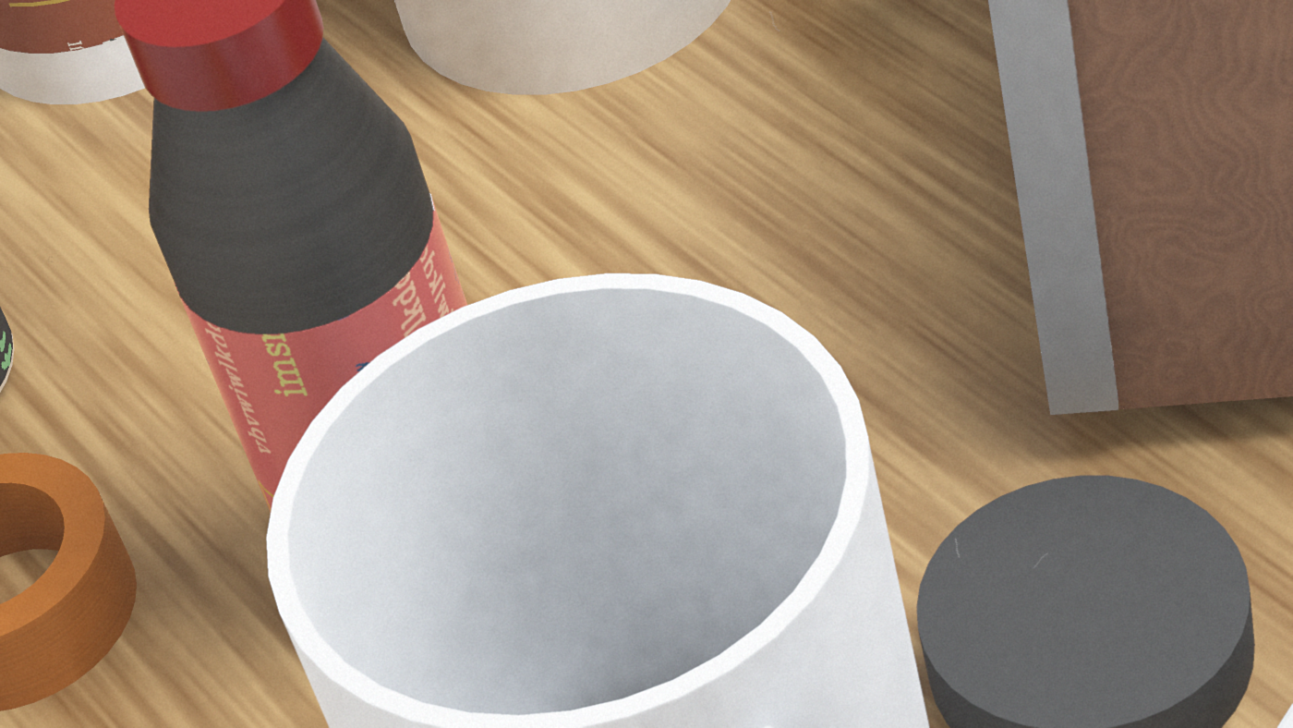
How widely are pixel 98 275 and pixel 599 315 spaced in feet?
0.682

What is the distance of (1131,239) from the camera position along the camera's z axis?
51.4cm

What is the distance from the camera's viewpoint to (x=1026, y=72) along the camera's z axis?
487 millimetres

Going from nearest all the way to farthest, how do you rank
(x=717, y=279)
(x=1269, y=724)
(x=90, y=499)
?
(x=1269, y=724), (x=90, y=499), (x=717, y=279)

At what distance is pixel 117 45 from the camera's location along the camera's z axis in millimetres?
676

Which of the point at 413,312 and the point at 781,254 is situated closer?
the point at 413,312

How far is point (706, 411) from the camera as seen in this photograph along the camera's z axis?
1.560 ft

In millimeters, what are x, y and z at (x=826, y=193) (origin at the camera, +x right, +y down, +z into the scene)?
(36, -34, 616)

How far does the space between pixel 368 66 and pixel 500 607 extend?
0.677 feet

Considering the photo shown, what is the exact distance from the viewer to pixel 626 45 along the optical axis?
0.649 metres

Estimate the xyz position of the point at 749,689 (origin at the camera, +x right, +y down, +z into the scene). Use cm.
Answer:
(1.4, 4.3, 40.9)

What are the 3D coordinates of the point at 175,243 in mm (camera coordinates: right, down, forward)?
(-76, -19, 493)

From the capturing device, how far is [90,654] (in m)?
0.562

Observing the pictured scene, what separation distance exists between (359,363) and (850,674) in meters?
0.117

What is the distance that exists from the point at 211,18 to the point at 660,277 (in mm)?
80

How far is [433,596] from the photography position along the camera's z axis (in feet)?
1.600

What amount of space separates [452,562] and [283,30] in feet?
0.289

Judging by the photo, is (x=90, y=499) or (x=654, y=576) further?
(x=90, y=499)

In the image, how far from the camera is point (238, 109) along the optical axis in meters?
0.476

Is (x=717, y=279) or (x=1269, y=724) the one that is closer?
(x=1269, y=724)

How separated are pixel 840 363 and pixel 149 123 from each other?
7.18 inches

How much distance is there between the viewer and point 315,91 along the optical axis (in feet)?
1.579

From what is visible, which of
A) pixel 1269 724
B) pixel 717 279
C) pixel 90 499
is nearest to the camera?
pixel 1269 724
